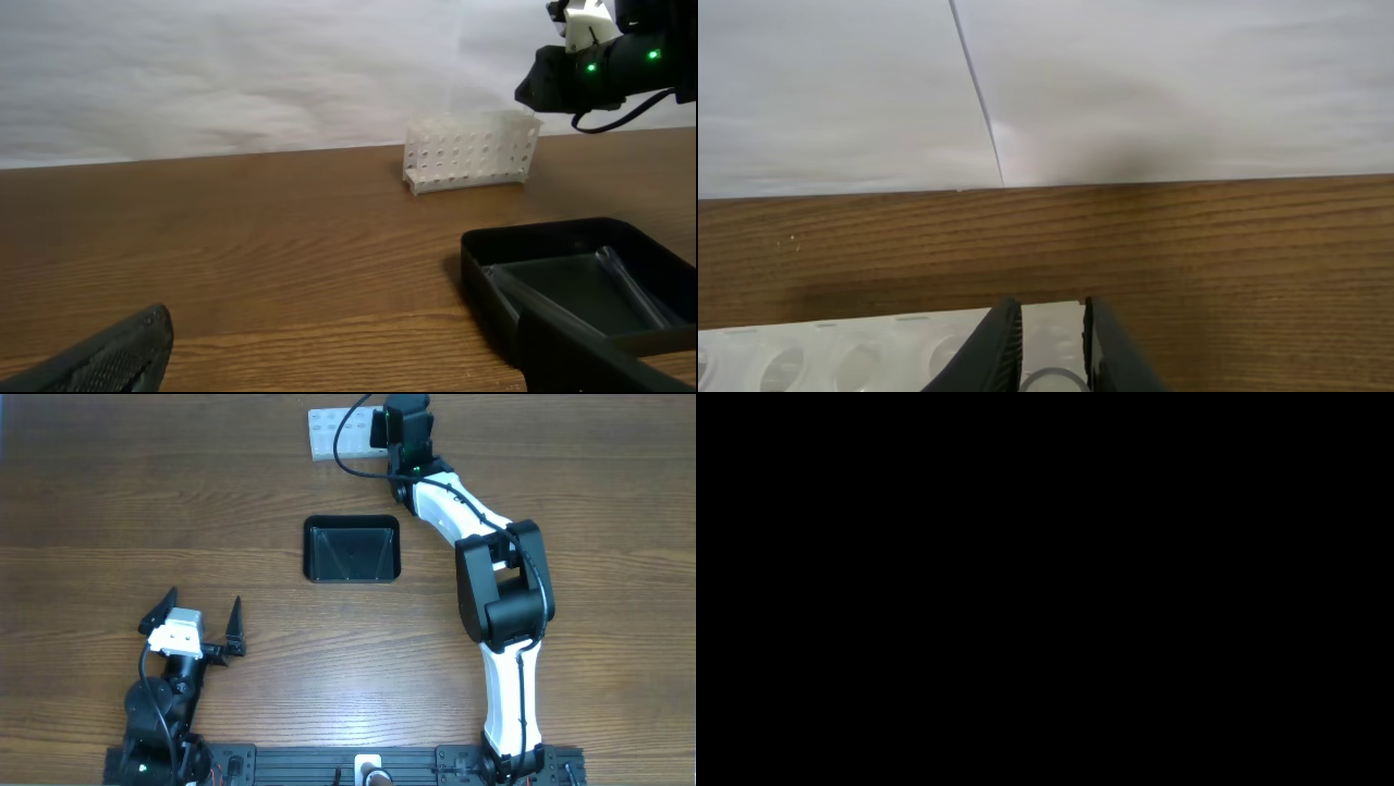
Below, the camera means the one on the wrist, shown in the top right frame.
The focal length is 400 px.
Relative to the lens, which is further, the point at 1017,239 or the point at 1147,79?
the point at 1017,239

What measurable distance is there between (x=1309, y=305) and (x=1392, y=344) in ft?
0.13

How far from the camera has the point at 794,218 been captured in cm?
29.3

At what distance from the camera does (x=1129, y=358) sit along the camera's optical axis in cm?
6.6

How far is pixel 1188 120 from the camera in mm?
239

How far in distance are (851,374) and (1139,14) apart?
0.627 feet

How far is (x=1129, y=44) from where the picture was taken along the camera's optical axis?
0.20 metres

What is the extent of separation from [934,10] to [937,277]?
0.15m

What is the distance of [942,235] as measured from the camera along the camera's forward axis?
267 mm

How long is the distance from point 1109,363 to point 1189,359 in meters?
0.17

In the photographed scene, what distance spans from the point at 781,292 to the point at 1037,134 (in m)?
0.20

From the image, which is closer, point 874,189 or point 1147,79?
point 1147,79

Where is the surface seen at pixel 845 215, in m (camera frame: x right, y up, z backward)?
(-0.147, -0.014, -0.290)

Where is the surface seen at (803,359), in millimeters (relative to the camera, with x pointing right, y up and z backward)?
(-83, -55, -134)

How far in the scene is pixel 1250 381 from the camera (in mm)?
197

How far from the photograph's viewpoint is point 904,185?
11.36 inches

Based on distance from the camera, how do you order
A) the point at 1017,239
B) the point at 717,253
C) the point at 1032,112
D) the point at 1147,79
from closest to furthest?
the point at 1147,79
the point at 1032,112
the point at 1017,239
the point at 717,253

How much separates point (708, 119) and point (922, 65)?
0.15 meters

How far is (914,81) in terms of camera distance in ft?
0.72

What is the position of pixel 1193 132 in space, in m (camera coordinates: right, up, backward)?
(0.092, 0.040, -0.245)

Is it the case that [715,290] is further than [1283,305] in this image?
Yes

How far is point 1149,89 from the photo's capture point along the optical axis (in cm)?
22.3

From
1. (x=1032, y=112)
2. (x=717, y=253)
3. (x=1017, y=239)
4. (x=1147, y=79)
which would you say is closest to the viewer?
(x=1147, y=79)
